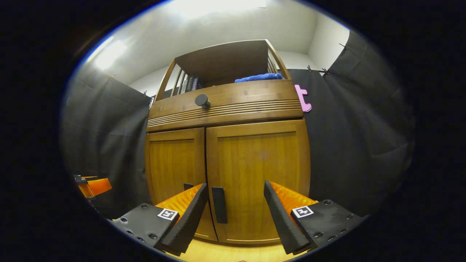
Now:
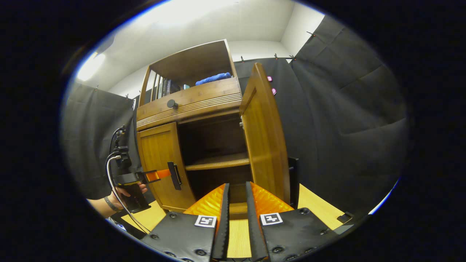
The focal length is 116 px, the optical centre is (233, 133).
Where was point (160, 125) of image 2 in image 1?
[180, 129]
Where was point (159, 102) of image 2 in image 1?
[183, 98]
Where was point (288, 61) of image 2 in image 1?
[321, 74]
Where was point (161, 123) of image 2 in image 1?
[182, 127]
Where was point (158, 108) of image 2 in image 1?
[180, 106]
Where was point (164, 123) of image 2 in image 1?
[186, 127]
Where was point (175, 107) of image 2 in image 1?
[205, 107]
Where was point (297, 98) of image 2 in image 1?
[332, 115]
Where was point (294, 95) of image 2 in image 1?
[329, 111]
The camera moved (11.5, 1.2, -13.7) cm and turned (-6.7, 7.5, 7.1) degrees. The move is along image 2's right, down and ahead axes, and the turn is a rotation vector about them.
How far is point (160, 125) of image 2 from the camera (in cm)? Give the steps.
Match in image 1: (180, 129)
Lens distortion: too large to triangulate
Depth by eye ≈ 47.5 cm
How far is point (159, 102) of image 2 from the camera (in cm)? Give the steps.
Match in image 1: (183, 98)
Lens distortion: too large to triangulate
Depth by eye ≈ 48.4 cm
